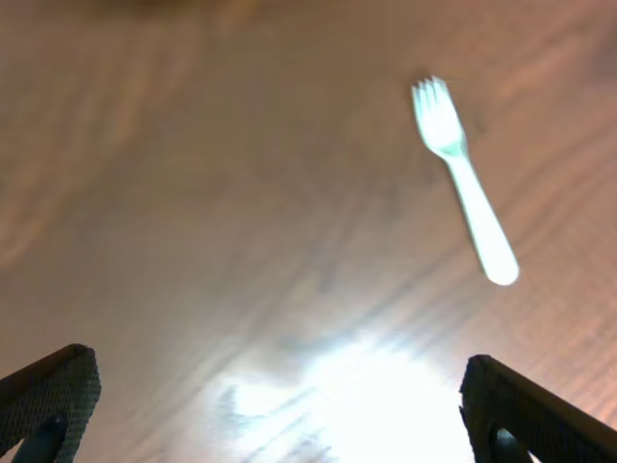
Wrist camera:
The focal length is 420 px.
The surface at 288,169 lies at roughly 29.9 centimetres from the camera.
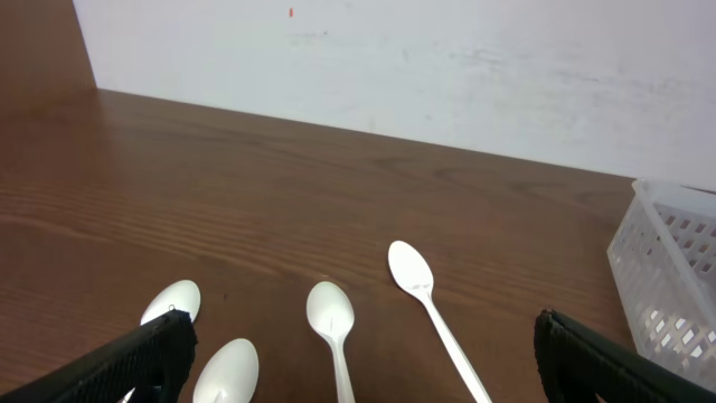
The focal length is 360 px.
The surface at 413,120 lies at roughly 59.0 centimetres from the camera.
